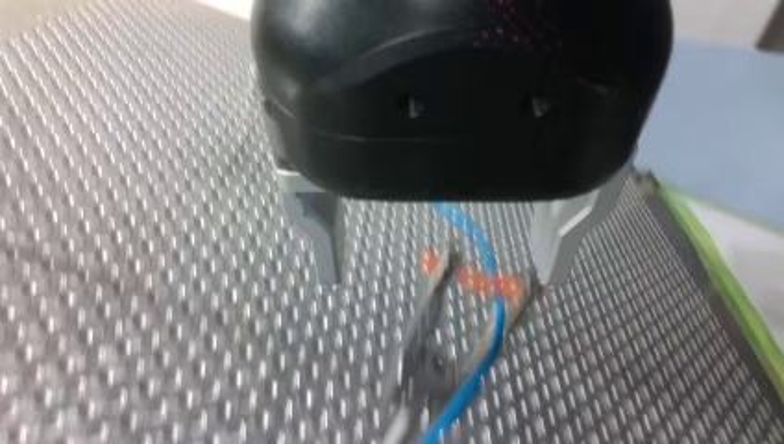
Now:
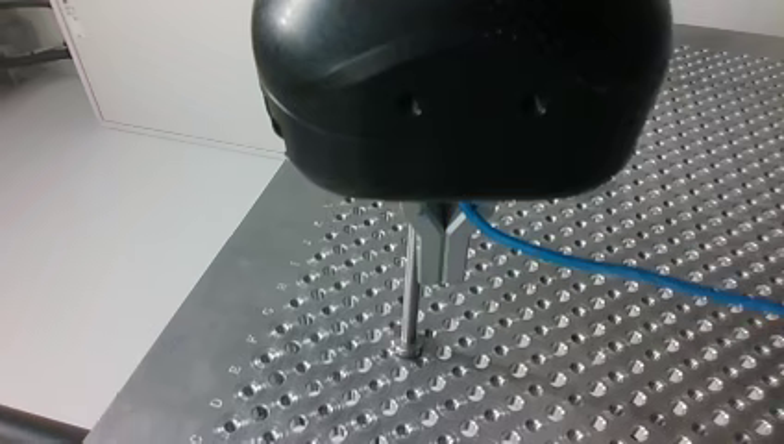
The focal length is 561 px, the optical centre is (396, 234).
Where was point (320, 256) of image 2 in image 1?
out of view
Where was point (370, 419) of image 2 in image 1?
out of view
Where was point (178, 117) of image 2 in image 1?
out of view
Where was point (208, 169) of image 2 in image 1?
out of view
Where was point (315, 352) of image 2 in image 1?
out of view
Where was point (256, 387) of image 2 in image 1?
out of view
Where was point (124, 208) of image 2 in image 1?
out of view
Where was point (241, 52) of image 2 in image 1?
out of view
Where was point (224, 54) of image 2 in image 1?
out of view
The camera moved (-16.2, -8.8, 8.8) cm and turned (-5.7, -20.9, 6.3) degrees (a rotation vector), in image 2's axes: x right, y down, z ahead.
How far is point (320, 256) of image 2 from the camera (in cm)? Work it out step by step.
Same point in image 1: out of view, so can't triangulate
Estimated depth ≈ 36.2 cm
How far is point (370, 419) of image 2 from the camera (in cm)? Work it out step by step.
Same point in image 1: out of view, so can't triangulate
Estimated depth ≈ 27.8 cm
